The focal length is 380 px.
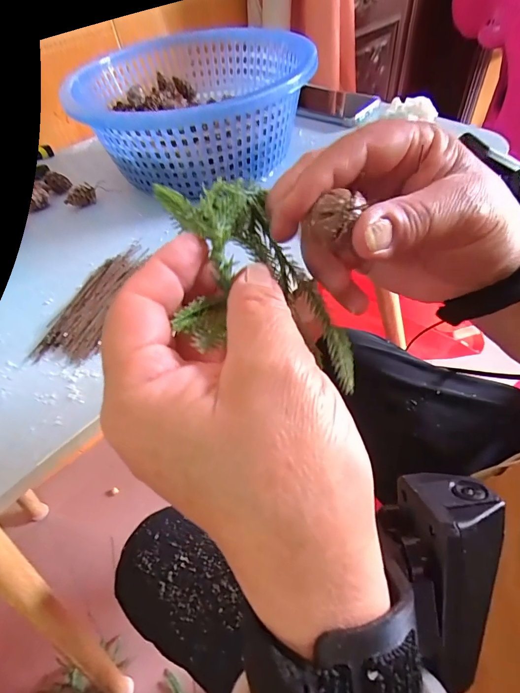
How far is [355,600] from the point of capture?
0.097 m

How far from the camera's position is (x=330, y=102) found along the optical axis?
0.618 metres

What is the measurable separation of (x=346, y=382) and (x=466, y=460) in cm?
28.3

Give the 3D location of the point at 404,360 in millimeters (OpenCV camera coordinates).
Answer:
(186, 18, 485)

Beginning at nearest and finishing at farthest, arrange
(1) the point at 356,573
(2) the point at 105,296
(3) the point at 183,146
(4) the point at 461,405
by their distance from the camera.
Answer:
(1) the point at 356,573 < (2) the point at 105,296 < (3) the point at 183,146 < (4) the point at 461,405

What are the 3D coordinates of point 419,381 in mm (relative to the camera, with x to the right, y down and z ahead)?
(195, 42, 460)

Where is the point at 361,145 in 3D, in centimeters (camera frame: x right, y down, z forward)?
(4.3, -8.4, 15.8)

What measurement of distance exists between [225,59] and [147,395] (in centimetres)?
56.1

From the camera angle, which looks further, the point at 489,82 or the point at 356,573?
the point at 489,82

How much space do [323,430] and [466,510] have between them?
66 mm

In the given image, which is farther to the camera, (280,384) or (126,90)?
(126,90)

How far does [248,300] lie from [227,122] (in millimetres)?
301

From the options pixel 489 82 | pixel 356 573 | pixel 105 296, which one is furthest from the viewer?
pixel 489 82

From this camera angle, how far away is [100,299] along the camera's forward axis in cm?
32.8

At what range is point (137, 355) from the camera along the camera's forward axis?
11.5 cm

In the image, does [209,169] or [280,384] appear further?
[209,169]

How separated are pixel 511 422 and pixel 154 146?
461 millimetres

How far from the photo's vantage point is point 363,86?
103.5cm

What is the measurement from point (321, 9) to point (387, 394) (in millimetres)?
631

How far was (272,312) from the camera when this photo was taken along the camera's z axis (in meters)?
0.120

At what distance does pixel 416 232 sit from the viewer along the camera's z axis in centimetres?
15.0

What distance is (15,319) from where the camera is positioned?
1.081 feet

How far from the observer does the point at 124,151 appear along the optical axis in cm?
38.7
